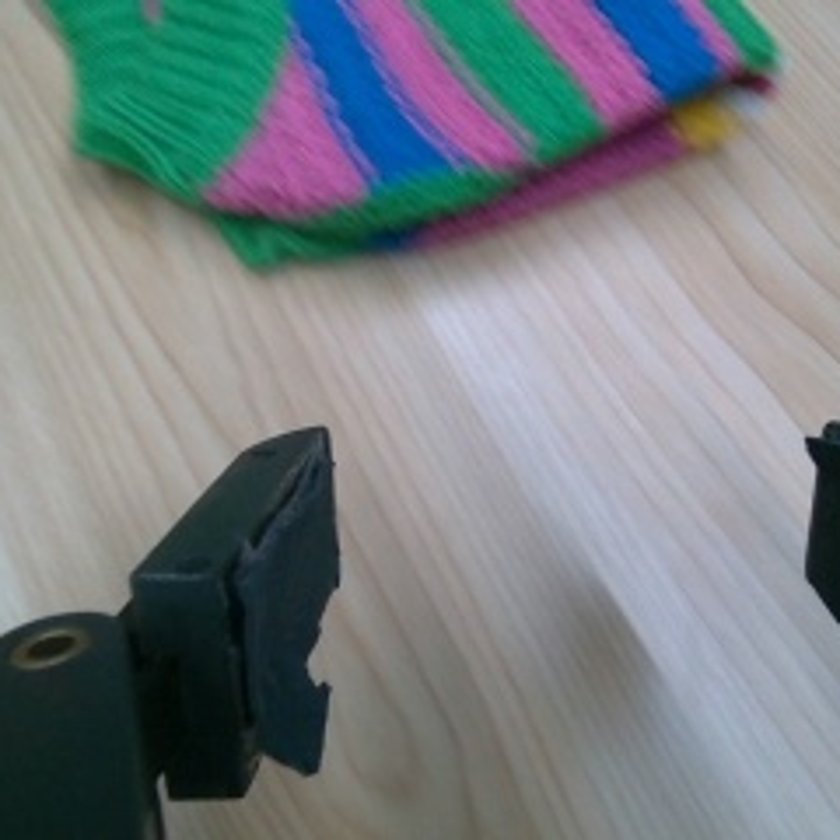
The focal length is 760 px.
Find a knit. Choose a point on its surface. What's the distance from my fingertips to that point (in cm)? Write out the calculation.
Where the fingertips would meet: at (573, 463), depth ≈ 11.2 cm
Knit: at (358, 124), depth ≈ 14.9 cm
Forward = object depth - fingertip depth = 14.9 - 11.2 = 3.7 cm
Right of the fingertips ≈ -3.9 cm
Down from the fingertips ≈ -6.5 cm
Total distance = sqrt(forward^2 + right^2 + down^2) = sqrt(3.7^2 + (-3.9)^2 + (-6.5)^2) = 8.4 cm
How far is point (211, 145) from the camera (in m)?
0.144
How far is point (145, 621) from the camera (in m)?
0.064
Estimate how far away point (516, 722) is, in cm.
12.4
